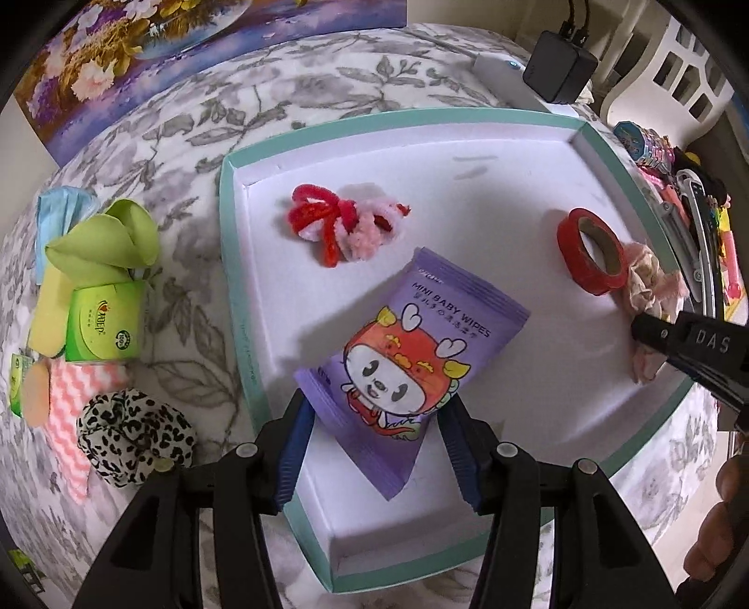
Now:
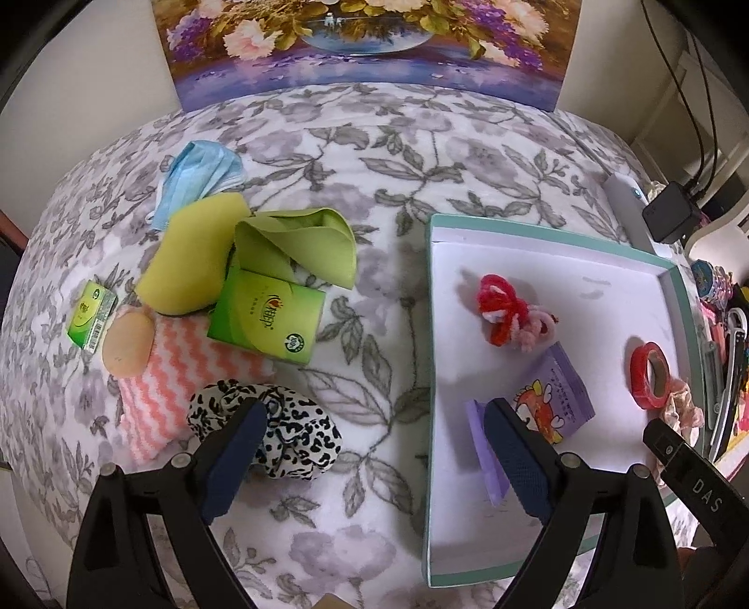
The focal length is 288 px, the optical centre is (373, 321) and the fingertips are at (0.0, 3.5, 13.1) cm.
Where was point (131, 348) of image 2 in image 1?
[35, 396]
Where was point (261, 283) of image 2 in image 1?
[93, 294]
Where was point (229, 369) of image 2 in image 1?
[98, 386]
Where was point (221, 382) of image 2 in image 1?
[91, 401]
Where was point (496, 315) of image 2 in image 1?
[316, 229]
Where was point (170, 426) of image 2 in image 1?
[80, 458]
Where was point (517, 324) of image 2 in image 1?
[343, 229]
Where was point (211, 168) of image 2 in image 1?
[61, 210]
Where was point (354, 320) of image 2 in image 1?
[183, 297]
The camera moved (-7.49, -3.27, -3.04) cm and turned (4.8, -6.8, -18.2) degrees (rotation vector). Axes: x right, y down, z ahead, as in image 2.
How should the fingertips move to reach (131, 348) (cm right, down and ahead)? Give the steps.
Match in image 1: (35, 396)
Lens distortion: too large to triangulate
Depth ≈ 14.0 cm
Right of the camera ≈ -16.1 cm
Down from the camera ≈ 1.7 cm
Offset = (right, down, depth) − fingertips = (-16.1, 1.7, 14.0) − (0.0, 3.5, 13.1) = (-16.1, -1.8, 0.9) cm
Would closing now pinch that exact spot? no
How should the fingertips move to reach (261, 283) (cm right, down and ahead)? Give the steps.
Match in image 1: (93, 294)
Lens distortion: too large to triangulate
Depth ≈ 16.0 cm
Right of the camera ≈ -6.6 cm
Down from the camera ≈ -2.3 cm
Offset = (right, down, depth) − fingertips = (-6.6, -2.3, 16.0) − (0.0, 3.5, 13.1) = (-6.6, -5.8, 2.9) cm
Would closing now pinch that exact spot? no
